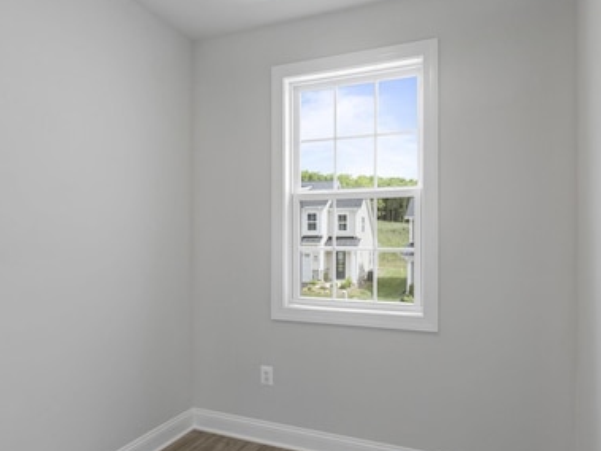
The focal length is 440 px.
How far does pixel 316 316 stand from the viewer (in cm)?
275

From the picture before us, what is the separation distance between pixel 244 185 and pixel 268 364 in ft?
3.93

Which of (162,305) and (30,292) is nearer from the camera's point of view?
(30,292)

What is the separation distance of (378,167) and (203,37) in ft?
5.04

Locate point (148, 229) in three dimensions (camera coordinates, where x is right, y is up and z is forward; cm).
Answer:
(-94, -3, 275)

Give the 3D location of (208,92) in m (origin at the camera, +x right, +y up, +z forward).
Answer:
(-0.64, 0.91, 3.13)

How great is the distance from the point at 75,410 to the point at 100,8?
2126 mm

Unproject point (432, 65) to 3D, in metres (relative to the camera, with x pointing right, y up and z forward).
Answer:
(0.73, 0.88, 2.53)

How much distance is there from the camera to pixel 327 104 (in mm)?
2926

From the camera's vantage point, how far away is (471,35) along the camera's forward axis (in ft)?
8.09

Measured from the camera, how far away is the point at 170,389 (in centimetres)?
288

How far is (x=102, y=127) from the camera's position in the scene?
245 cm

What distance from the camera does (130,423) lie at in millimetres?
2551

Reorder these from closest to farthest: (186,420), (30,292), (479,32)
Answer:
(30,292)
(479,32)
(186,420)

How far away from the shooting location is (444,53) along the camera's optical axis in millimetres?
2519

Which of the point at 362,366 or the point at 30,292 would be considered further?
the point at 362,366

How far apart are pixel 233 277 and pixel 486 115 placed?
1.82m

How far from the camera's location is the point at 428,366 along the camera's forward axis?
247 centimetres

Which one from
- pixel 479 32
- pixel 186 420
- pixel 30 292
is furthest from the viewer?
pixel 186 420

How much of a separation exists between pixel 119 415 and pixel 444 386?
1852 mm

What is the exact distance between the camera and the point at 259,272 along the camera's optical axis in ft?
9.59

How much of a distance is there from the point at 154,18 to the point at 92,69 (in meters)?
0.68

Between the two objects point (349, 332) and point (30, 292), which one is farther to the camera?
point (349, 332)
